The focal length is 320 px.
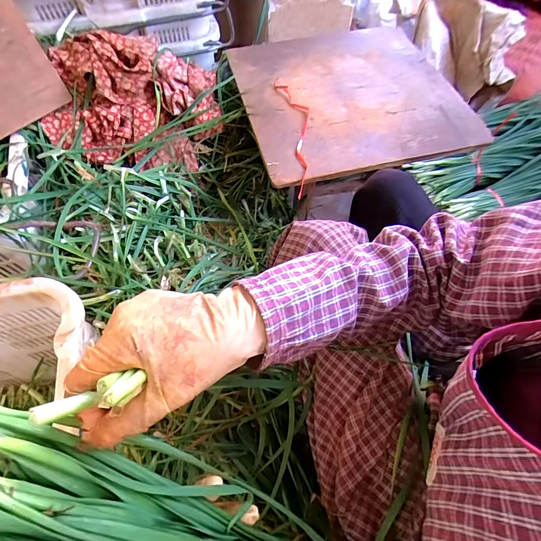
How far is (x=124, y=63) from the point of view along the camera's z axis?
620 millimetres

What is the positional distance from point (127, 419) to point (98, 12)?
86.7cm

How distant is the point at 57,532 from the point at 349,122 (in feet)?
2.166

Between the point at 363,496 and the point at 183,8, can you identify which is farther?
the point at 183,8

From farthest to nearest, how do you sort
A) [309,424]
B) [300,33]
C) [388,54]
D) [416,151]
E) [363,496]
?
[300,33], [388,54], [416,151], [309,424], [363,496]

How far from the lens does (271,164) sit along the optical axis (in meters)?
0.552

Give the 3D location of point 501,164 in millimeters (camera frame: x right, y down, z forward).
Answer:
(531, -245, 742)

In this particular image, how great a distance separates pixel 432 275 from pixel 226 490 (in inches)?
9.58

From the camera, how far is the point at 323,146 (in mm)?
573

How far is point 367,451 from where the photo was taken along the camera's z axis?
34.5cm

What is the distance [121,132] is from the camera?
25.53 inches

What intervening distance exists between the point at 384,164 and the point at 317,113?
170mm

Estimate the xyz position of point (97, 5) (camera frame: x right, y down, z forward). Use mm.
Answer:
(-369, -565, 688)

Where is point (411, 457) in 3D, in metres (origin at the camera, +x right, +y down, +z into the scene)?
(0.146, 0.194, 0.335)

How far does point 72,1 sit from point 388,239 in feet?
2.704

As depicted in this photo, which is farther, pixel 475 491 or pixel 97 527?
pixel 475 491

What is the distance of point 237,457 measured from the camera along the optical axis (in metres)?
0.431

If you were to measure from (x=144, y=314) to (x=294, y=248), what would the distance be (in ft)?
0.865

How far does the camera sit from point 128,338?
0.188 meters

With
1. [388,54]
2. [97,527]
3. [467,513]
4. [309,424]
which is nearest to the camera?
[97,527]

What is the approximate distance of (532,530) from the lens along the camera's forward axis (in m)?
0.168

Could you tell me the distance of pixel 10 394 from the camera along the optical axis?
2.248ft
